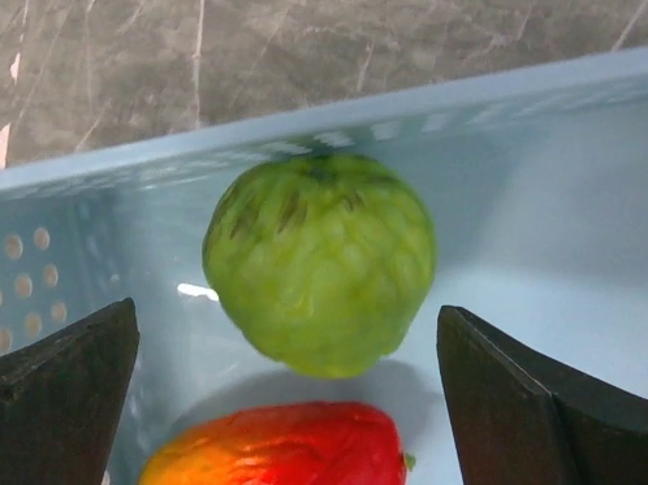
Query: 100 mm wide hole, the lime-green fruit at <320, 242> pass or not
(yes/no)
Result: Yes.
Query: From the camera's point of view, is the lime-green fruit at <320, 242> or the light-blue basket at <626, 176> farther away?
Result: The light-blue basket.
